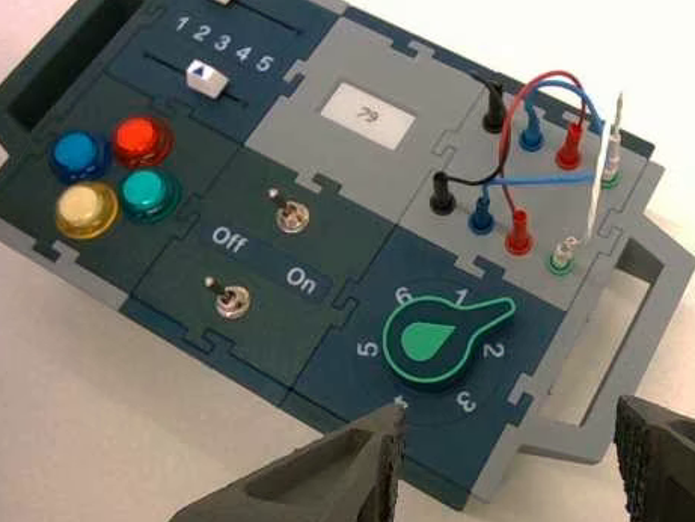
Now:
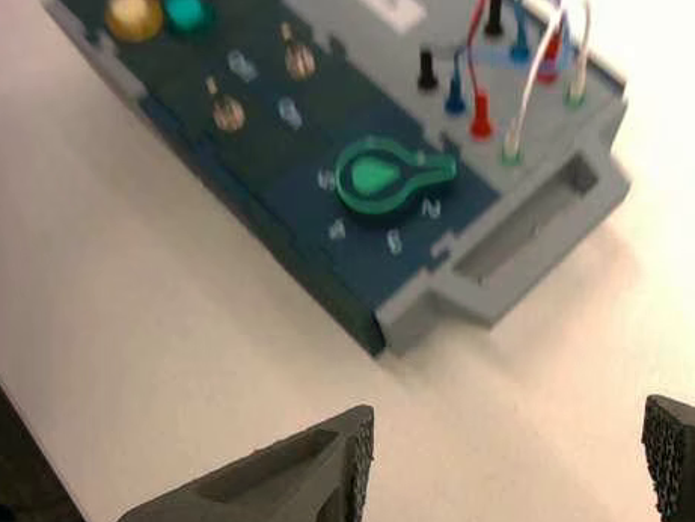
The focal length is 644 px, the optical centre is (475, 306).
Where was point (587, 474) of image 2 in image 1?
hidden
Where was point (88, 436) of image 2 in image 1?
out of view
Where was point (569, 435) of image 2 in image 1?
hidden
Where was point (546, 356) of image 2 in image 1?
hidden
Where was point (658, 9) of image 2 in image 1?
out of view
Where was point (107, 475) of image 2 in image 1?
out of view
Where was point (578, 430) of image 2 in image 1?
hidden
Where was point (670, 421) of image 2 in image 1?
on the gripper
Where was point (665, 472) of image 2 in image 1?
on the gripper
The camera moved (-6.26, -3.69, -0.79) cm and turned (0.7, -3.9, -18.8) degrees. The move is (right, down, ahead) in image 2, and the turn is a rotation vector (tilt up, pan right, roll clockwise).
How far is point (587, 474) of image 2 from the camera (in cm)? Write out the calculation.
In image 1: hidden, so can't triangulate
Depth by eye ≈ 40.5 cm
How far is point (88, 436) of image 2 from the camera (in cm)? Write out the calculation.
In image 1: out of view, so can't triangulate
Depth by eye ≈ 40.6 cm
